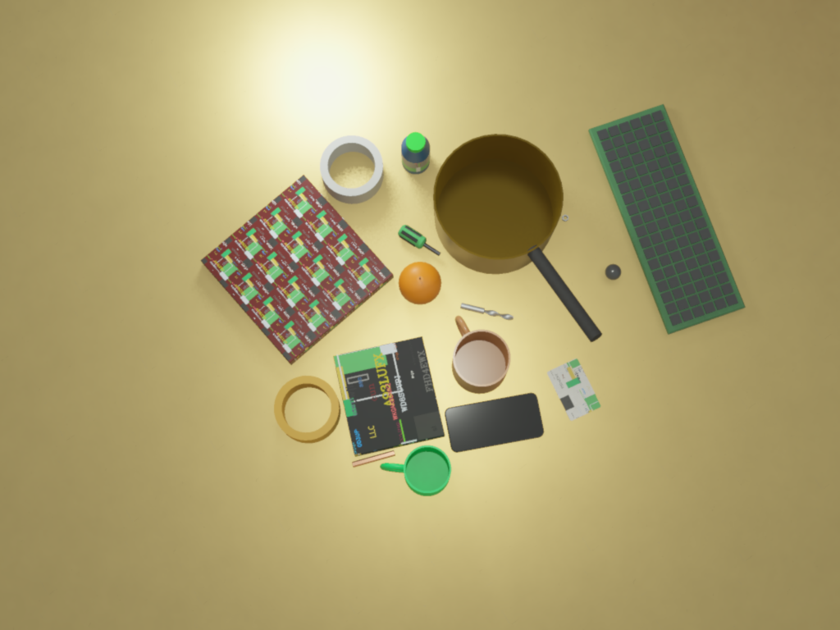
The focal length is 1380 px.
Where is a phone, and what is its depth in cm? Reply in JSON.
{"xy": [494, 422], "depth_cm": 215.2}
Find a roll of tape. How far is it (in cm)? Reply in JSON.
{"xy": [289, 391], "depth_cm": 213.4}
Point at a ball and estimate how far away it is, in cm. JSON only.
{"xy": [613, 271], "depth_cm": 218.0}
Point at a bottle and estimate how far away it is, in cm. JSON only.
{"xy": [415, 153], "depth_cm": 215.4}
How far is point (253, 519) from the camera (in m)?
2.132
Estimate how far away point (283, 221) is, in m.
2.196
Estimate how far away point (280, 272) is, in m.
2.180
